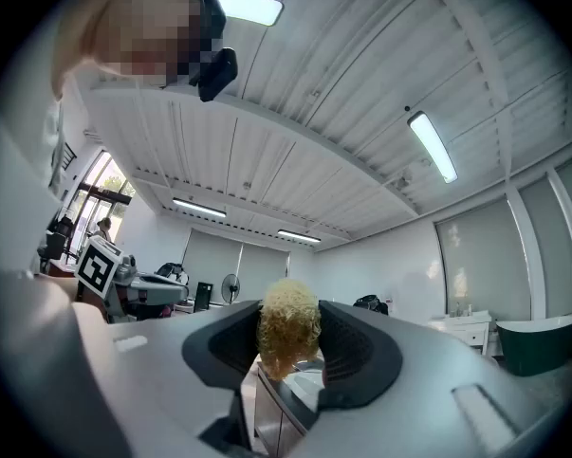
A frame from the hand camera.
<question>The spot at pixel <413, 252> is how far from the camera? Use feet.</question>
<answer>7.2 feet</answer>
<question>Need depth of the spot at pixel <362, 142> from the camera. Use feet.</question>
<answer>4.4 feet</answer>
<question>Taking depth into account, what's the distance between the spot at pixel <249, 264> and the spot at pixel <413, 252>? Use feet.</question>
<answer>14.3 feet</answer>
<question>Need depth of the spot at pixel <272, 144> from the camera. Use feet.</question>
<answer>5.2 feet</answer>
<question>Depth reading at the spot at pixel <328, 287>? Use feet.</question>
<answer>13.6 feet</answer>
